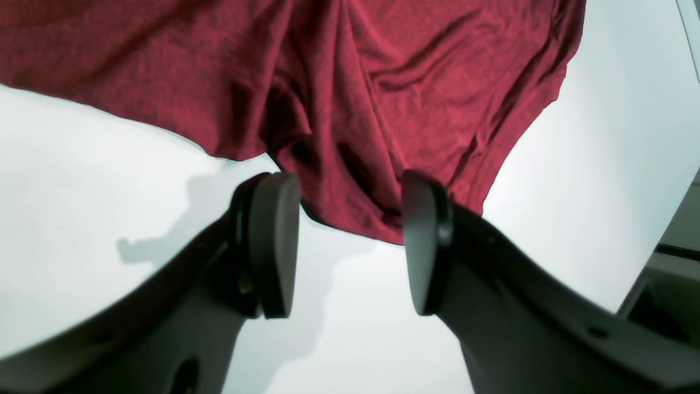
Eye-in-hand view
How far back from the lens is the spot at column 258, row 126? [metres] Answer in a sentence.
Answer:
The range from the camera to the spot at column 258, row 126 is 0.200 metres.
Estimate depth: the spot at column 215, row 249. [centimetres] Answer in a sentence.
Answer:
The distance between the lens and the spot at column 215, row 249 is 7.7 centimetres.
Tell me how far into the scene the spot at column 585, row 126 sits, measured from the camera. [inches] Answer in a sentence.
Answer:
The distance from the camera to the spot at column 585, row 126 is 14.7 inches.
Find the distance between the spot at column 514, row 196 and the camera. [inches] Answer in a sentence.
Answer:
The spot at column 514, row 196 is at a depth of 13.0 inches.
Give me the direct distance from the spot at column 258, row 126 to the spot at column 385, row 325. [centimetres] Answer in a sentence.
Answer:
The segment joining the spot at column 258, row 126 and the spot at column 385, row 325 has a length of 18.4 centimetres.
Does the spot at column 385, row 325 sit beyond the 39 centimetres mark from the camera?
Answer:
nope
